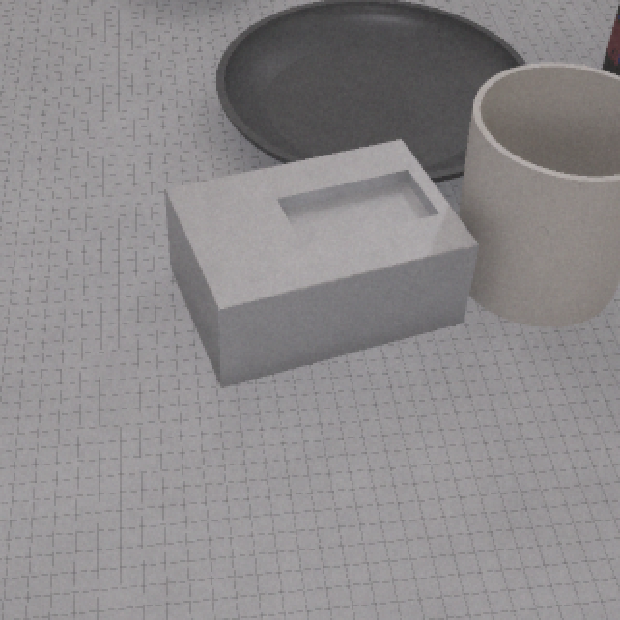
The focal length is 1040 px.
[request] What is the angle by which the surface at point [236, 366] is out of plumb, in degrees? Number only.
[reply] 0
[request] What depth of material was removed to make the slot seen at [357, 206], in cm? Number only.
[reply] 0.7
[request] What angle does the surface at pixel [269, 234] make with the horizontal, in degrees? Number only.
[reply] 0
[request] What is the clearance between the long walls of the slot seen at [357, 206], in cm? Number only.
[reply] 3.3
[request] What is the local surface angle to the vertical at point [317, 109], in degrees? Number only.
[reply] 90
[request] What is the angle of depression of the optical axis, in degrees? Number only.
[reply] 46
